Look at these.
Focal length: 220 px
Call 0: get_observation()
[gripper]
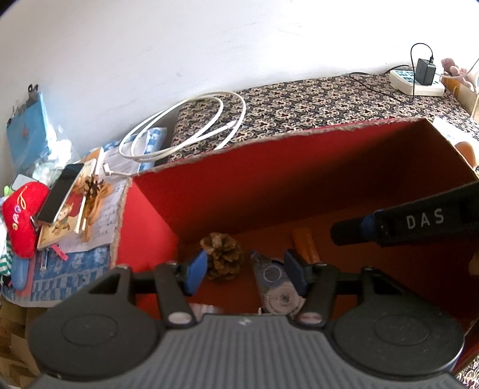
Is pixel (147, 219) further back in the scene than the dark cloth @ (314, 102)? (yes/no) No.
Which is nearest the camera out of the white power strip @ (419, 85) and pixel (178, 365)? Pixel (178, 365).
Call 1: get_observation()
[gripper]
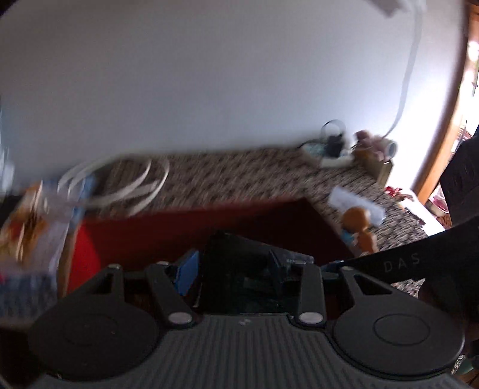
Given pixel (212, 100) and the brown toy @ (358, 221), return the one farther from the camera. Pixel (212, 100).
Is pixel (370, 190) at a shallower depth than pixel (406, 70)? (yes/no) Yes.
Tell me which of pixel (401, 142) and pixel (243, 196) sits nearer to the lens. Pixel (243, 196).
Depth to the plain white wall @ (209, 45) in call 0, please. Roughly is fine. 42 cm.
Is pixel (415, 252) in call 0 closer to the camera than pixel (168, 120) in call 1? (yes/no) Yes.
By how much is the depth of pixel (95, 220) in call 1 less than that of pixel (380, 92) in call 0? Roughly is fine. 20 cm.
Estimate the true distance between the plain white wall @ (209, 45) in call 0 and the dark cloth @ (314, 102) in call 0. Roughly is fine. 27 cm.
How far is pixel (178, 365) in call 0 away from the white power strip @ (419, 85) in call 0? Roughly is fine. 64 cm.
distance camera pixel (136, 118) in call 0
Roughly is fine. 52 cm.
